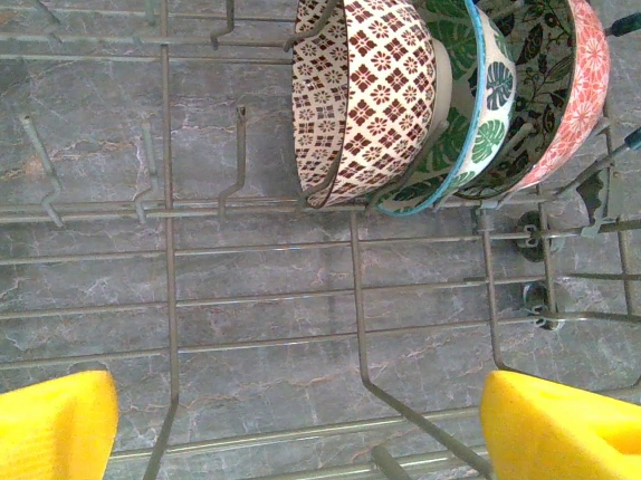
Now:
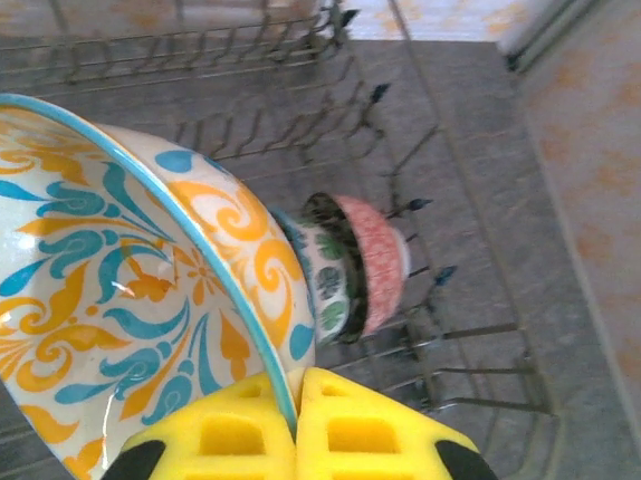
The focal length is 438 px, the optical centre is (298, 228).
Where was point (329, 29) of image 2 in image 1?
out of view
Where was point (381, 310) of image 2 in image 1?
[567, 146]
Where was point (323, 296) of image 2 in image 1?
[493, 99]
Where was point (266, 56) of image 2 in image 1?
out of view
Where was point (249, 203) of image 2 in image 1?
moved
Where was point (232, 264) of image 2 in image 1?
moved
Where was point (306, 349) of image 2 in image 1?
moved
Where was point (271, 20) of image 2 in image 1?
out of view
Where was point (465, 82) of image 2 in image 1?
out of view
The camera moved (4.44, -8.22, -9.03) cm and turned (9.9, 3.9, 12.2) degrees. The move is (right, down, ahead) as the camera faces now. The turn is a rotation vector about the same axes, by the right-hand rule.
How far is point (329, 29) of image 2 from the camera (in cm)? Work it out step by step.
Match in image 1: out of view, so can't triangulate
Depth: about 51.3 cm
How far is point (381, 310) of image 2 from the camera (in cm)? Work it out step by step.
Match in image 1: (567, 146)
Lens distortion: small
Without the rotation = (567, 146) rotated by (-9.9, -3.9, -12.2) degrees = (507, 175)
Shift in y = 175 - 310 = -135 px
Pixels from centre = 175 - 228 = -53 px
Depth = (focal length * move down - pixels from centre * move ahead) / shift = (438 * (-8.22) - (-53) * (-9.03)) / (-135) = (-3600.36 - 478.59) / (-135) = -4078.95 / (-135) = 30.2 cm
